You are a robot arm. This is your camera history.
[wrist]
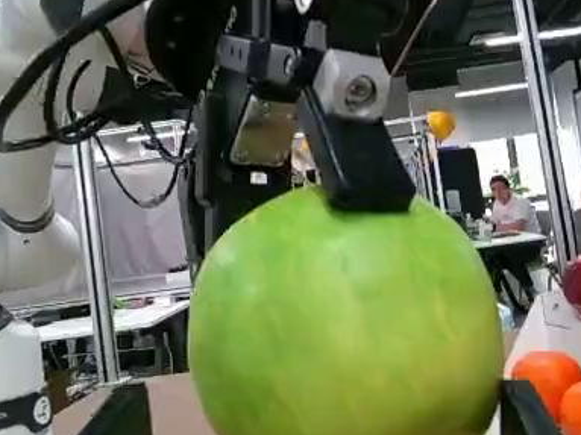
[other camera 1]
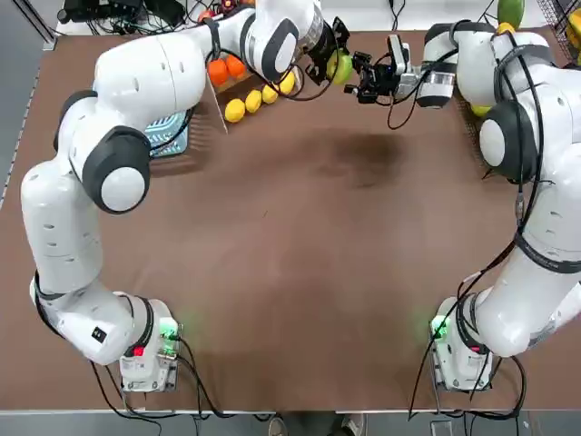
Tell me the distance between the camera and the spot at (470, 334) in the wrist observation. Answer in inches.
around 5.2 in

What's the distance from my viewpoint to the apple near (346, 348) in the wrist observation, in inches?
around 4.8 in

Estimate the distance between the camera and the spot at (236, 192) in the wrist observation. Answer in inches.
around 10.3 in

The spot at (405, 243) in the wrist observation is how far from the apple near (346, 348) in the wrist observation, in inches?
around 1.2 in

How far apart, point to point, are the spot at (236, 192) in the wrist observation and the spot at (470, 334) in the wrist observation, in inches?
around 5.9 in

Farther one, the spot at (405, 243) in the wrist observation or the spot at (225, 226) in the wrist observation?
the spot at (225, 226) in the wrist observation

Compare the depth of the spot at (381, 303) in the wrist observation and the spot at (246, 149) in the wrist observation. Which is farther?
the spot at (246, 149) in the wrist observation

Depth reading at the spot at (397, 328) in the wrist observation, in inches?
around 4.9 in

